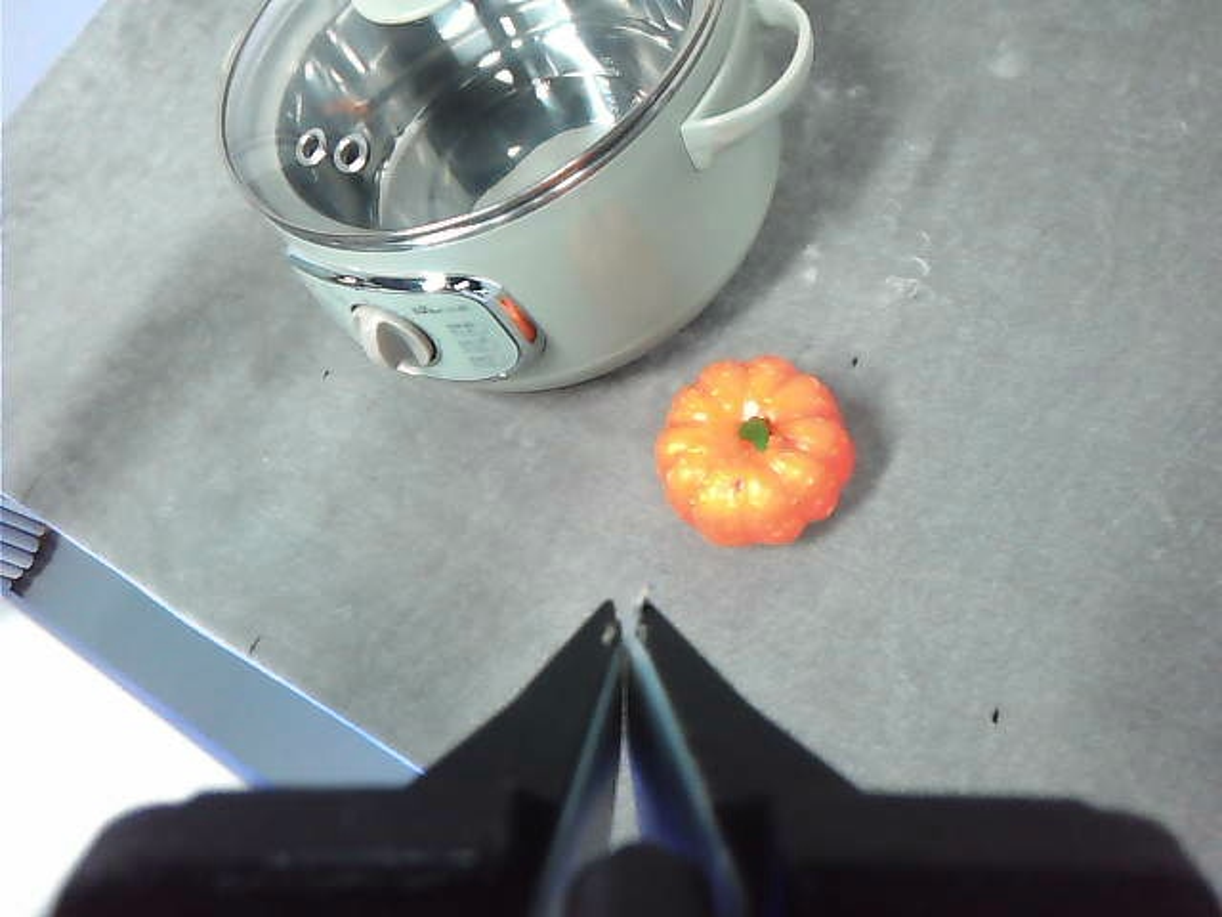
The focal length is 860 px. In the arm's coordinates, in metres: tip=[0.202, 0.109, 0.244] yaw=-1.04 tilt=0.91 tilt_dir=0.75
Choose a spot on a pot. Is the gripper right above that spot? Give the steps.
Pot: pixel (554, 209)
Spot straight below the gripper: (782, 811)
Error right in the picture ≈ -0.056 m
Error up in the picture ≈ 0.197 m
Picture right, in the arm's axes = (cos(yaw), sin(yaw)) = (cos(-1.04), sin(-1.04)) = (0.506, -0.862)
Picture up, in the arm's axes = (-sin(yaw), cos(yaw)) = (0.862, 0.506)
Move = error right × picture right + error up × picture up = -0.056 × (0.506, -0.862) + 0.197 × (0.862, 0.506) = (0.141, 0.148) m
Goal = tip + move = (0.202, 0.109) + (0.141, 0.148) = (0.343, 0.257) m
Length of the move = √(0.141² + 0.148²) = 0.204 m
Lined up (within 0.02 m)? 0.204 ≥ 0.02, so no
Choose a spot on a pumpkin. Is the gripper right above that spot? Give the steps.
Pumpkin: pixel (753, 449)
Spot straight below the gripper: (782, 811)
Error right in the picture ≈ 0.005 m (measured in the arm's xy plane; from this camera angle, the point appears left of the landing spot)
Error up in the picture ≈ 0.128 m
Picture right, in the arm's axes = (cos(yaw), sin(yaw)) = (cos(-1.04), sin(-1.04)) = (0.506, -0.862)
Picture up, in the arm's axes = (-sin(yaw), cos(yaw)) = (0.862, 0.506)
Move = error right × picture right + error up × picture up = 0.005 × (0.506, -0.862) + 0.128 × (0.862, 0.506) = (0.113, 0.060) m
Goal = tip + move = (0.202, 0.109) + (0.113, 0.060) = (0.315, 0.169) m
Length of the move = √(0.113² + 0.060²) = 0.128 m
Lined up (within 0.02 m)? 0.128 ≥ 0.02, so no
